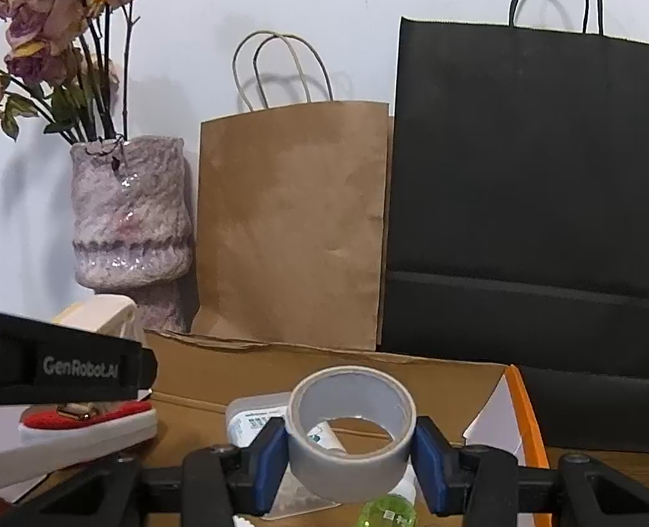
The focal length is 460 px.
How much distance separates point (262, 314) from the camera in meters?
0.418

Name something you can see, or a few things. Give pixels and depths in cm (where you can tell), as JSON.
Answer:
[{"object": "green bottle", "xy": [384, 523], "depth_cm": 20.2}, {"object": "tape roll", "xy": [353, 439]}]

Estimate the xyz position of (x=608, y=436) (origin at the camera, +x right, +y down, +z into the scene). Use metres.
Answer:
(0.222, 0.129, 0.291)

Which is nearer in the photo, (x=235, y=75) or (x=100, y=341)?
(x=100, y=341)

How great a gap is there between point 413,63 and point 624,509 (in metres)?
0.321

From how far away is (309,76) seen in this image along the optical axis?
1.464 feet

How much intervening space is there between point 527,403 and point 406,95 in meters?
0.227

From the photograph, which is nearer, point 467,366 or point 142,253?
point 467,366

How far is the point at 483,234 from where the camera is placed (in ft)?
1.031

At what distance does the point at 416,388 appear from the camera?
12.46 inches

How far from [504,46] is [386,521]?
32.3 cm

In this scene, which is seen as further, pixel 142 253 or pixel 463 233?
pixel 142 253

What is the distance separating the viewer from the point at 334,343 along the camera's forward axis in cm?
38.9

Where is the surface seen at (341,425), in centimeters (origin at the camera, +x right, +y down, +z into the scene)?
(1.2, 12.4, 33.9)

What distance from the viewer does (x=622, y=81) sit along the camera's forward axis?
26.5cm

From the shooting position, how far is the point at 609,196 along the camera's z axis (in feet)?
0.915

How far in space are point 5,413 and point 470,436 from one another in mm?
326

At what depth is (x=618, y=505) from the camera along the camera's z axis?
0.211ft
